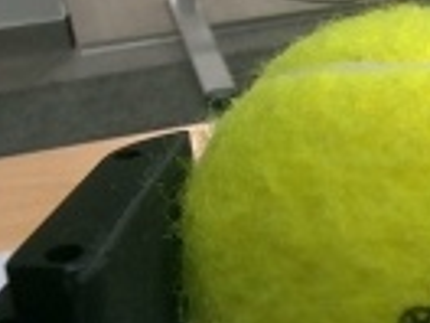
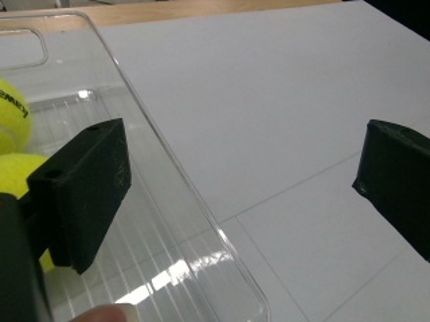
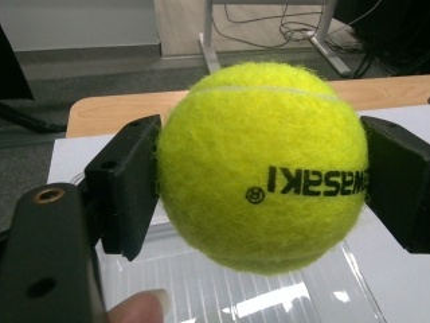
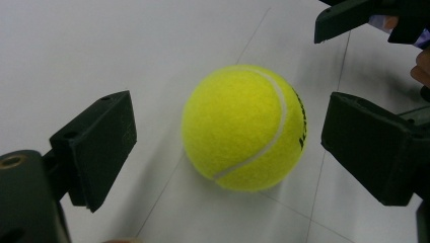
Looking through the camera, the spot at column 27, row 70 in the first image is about 173.8 centimeters away.
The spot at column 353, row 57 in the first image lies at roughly 8.8 centimeters from the camera.
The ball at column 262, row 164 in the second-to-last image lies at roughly 7.9 centimeters from the camera.
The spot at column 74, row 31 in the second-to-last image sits 154.1 centimeters from the camera.
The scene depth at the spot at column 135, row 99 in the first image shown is 163.8 centimeters.
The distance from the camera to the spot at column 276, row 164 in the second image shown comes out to 26.4 centimeters.
